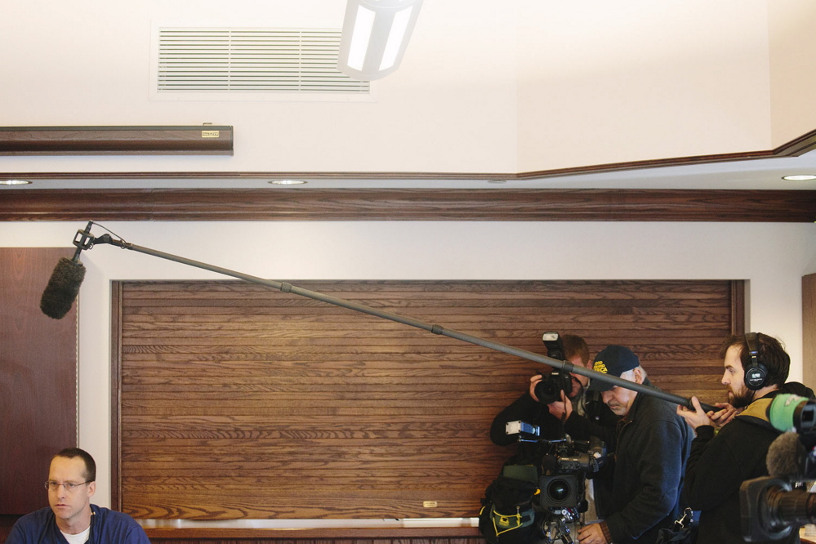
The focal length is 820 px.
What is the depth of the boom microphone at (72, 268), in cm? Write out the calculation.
Opposite edges: (93, 222), (49, 317)
True span across the line of sight: about 32.9 cm
Span in the image = sqrt((93 - 49)^2 + (317 - 222)^2) = 105 px
Distance from the camera = focal length * true span / span in the image = 820 * 32.9 / 105 = 256.9 cm
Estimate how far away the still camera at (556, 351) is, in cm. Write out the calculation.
Opposite edges: (553, 331), (552, 402)
True span across the line of sight: about 32.0 cm
Span in the image = sqrt((553 - 552)^2 + (402 - 331)^2) = 71 px
Distance from the camera = focal length * true span / span in the image = 820 * 32.0 / 71 = 369.6 cm
